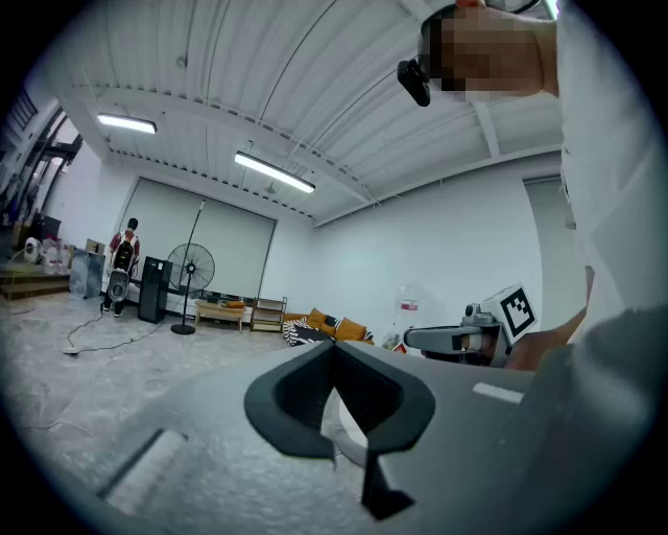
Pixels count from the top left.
Q: depth from camera for the spot at (198, 260)
Answer in cm.
A: Around 218 cm.
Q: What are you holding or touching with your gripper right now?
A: I don't appear to be holding anything clearly identifiable in my gripper.
Q: Is it the spot at (437, 154) or the spot at (382, 198) that's farther from the camera?
A: The spot at (382, 198).
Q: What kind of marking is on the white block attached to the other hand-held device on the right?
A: A black and white square fiducial marker
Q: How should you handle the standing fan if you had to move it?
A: Make sure it is switched off and unplugged, then move it upright by its pole, keeping clear of the blades.
Q: I want to know how far the fan seen at (189, 269) is from the spot at (244, 255). Answer in cm.
A: Around 144 cm.
Q: Now determine: the spot at (244, 255) or the fan seen at (189, 269), which is farther from the camera?
A: The spot at (244, 255).
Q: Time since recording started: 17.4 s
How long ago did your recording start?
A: The recording started 17.4 seconds ago.
